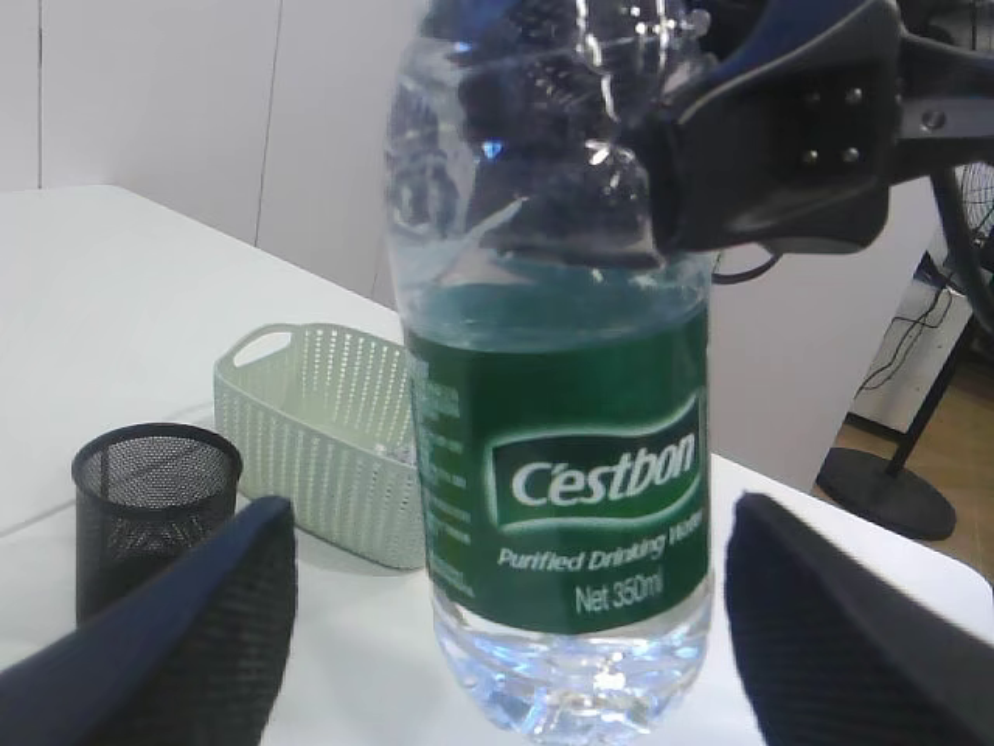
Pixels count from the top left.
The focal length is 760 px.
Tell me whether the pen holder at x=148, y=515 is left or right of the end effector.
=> Left
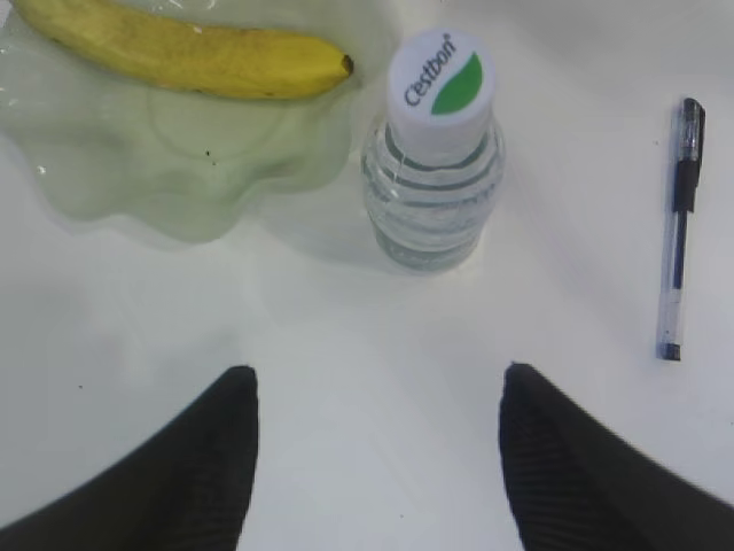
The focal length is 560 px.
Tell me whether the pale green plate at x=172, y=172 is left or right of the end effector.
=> Left
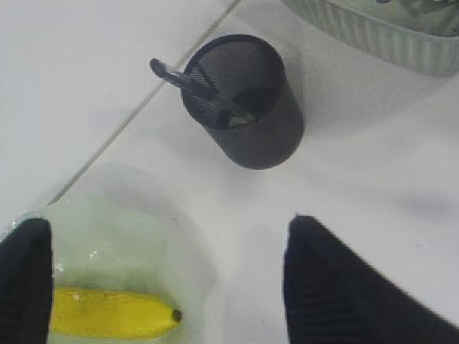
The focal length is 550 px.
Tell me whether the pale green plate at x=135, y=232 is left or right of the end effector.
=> Left
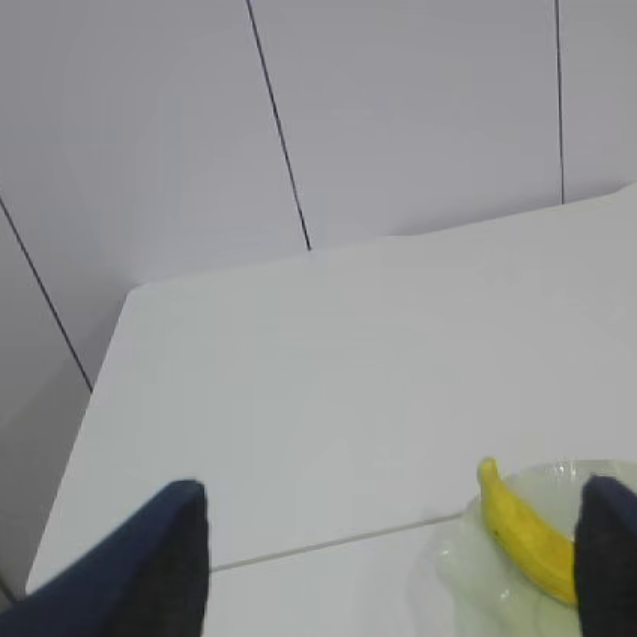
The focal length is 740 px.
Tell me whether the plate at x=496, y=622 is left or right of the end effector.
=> Right
